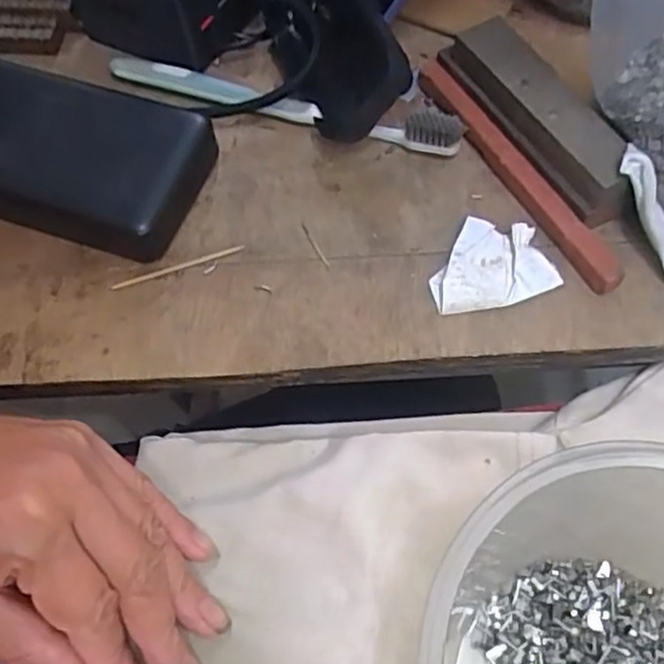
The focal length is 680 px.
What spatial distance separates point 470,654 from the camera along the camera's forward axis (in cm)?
25.6

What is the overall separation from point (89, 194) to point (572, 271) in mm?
213

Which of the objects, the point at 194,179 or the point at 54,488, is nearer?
the point at 54,488

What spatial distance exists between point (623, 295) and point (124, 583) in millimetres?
230

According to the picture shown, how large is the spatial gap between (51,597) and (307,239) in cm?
17.5

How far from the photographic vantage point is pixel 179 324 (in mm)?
293

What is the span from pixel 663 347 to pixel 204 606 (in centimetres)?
21.1

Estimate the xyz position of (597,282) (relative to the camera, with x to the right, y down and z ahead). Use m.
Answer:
(0.114, -0.021, 0.289)

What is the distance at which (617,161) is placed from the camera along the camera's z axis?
0.284m

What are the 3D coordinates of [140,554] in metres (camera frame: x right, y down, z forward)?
(-0.066, 0.077, 0.235)

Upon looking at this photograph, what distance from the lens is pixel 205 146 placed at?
325 mm

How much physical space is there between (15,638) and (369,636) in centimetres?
12.2

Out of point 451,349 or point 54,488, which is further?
point 451,349

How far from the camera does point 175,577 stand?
0.251 m

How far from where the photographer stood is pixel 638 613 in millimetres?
253

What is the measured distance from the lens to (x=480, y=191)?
32.1 cm

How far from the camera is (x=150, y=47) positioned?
36.0 centimetres

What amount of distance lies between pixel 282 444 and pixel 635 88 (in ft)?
0.729

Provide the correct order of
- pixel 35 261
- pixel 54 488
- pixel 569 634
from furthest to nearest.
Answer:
pixel 35 261 → pixel 569 634 → pixel 54 488

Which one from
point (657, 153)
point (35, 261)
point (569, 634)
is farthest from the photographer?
point (35, 261)

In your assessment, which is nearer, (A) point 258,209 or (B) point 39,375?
(B) point 39,375

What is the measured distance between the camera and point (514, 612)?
259mm

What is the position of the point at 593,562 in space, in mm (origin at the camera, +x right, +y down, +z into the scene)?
(103, 91, 264)
